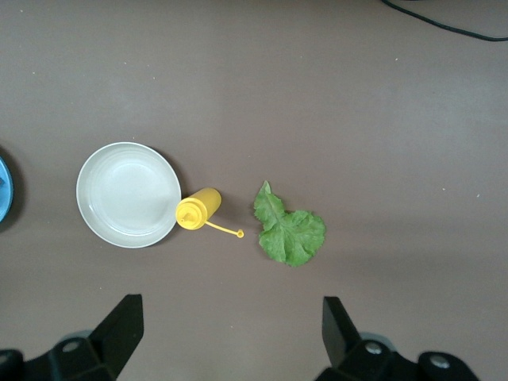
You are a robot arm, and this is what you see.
Input: If the yellow squeeze bottle at (194, 209) and the lettuce leaf at (291, 237) traded places in a tray, with the yellow squeeze bottle at (194, 209) moving to where the lettuce leaf at (291, 237) is, which way in the image would the yellow squeeze bottle at (194, 209) move, right or left?
Output: right
Input: If a robot mixed up left and right and fetched what it thought was the right one of the lettuce leaf at (291, 237) and the yellow squeeze bottle at (194, 209) in this image, which would it bring, the yellow squeeze bottle at (194, 209) or the lettuce leaf at (291, 237)?
Output: the yellow squeeze bottle
